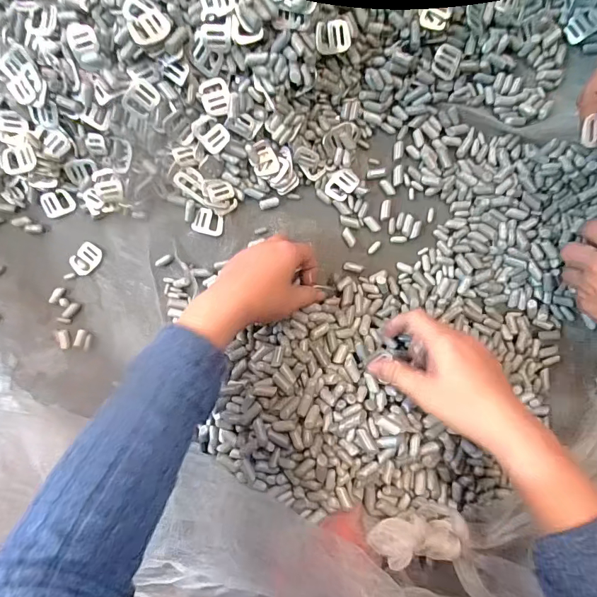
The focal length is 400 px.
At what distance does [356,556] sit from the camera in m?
0.319

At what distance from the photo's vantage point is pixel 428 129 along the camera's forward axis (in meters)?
0.417

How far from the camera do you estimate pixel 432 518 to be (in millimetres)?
348

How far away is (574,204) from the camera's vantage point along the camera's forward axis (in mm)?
405

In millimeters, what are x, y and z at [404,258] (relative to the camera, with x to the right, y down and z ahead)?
(112, -42, 422)

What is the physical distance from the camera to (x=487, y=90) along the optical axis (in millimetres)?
418

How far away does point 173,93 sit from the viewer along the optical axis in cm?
37.5

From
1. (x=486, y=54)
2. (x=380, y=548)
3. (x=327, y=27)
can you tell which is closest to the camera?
(x=380, y=548)

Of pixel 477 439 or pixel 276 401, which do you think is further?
pixel 276 401

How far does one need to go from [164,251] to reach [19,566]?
0.288 metres

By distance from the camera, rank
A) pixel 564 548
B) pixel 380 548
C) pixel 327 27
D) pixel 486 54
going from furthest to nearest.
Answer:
1. pixel 486 54
2. pixel 327 27
3. pixel 380 548
4. pixel 564 548

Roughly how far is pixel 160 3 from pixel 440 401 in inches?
15.87

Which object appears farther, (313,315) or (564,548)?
(313,315)

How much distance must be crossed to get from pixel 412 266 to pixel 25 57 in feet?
1.364

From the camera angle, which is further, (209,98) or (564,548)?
(209,98)

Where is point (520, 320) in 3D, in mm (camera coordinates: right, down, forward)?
(226, 23, 407)

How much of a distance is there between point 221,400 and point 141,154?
258 mm

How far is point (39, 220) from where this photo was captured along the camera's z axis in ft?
1.426

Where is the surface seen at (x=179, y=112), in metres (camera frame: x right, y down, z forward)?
(-0.114, -0.178, 0.382)

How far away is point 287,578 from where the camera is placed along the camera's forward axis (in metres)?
0.327

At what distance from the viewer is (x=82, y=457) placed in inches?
9.31

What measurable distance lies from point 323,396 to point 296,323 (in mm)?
74

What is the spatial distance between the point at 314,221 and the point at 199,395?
0.741 ft
